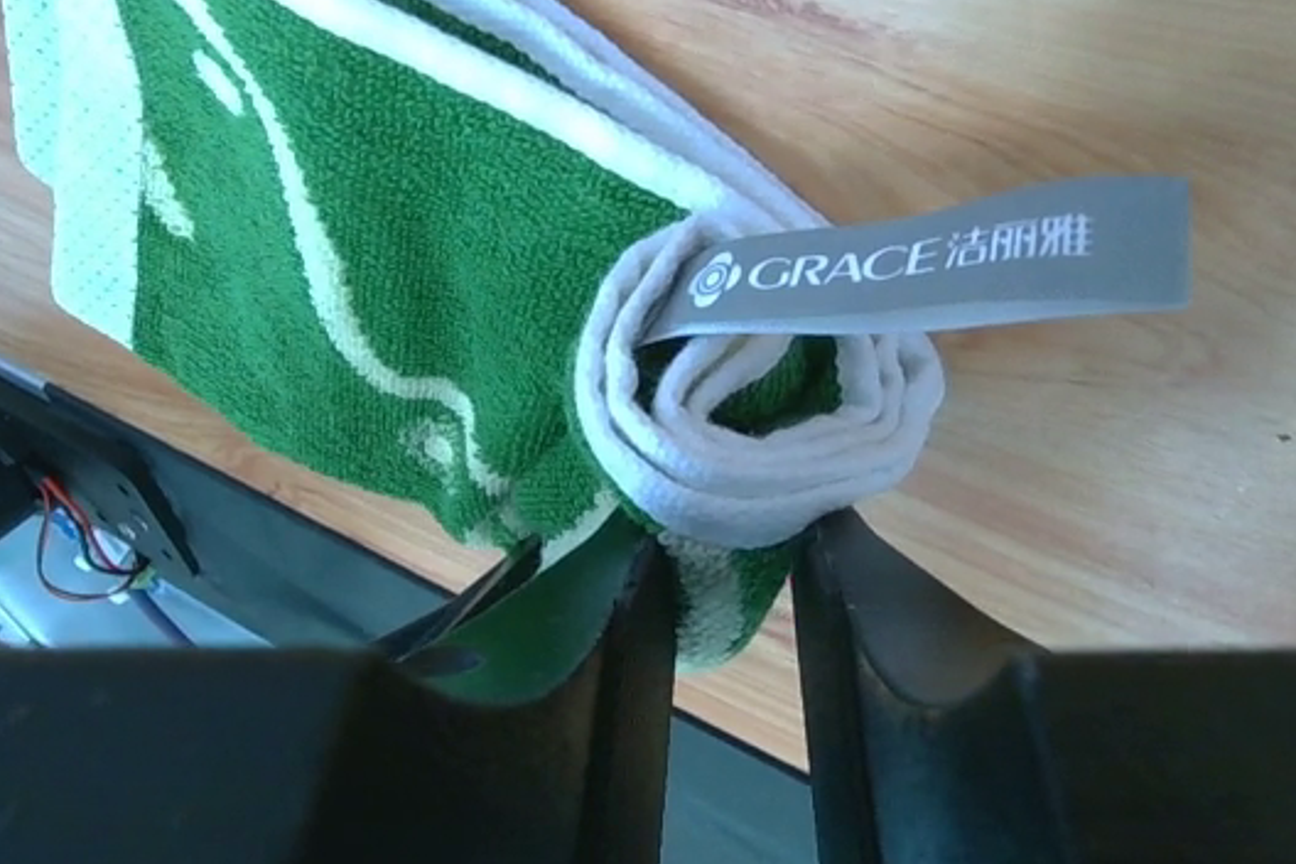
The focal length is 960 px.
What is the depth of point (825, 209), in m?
0.130
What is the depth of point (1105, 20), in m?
0.098
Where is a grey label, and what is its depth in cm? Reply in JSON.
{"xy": [941, 268], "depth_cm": 9.8}
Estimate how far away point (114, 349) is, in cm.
29.6
